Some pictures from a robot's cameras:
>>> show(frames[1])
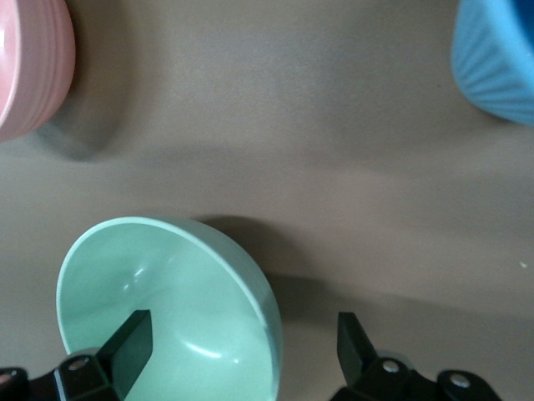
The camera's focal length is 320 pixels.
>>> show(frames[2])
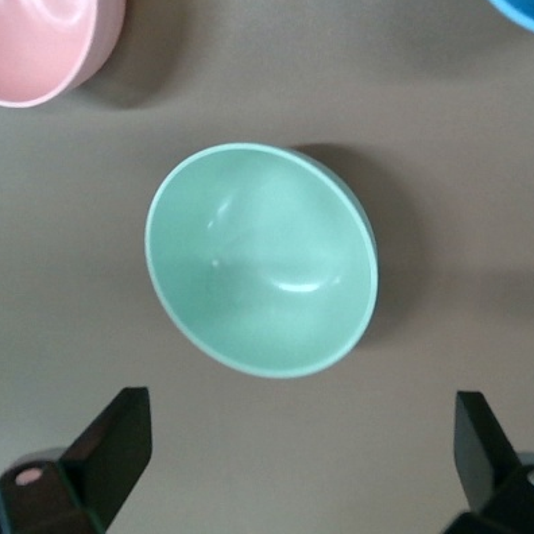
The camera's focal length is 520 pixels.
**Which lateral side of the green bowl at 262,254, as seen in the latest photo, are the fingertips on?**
right

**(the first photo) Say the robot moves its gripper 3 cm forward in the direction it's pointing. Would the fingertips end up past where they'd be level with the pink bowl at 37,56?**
yep

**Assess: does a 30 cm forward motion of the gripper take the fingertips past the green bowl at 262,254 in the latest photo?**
yep

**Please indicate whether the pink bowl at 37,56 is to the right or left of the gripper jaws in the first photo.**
left

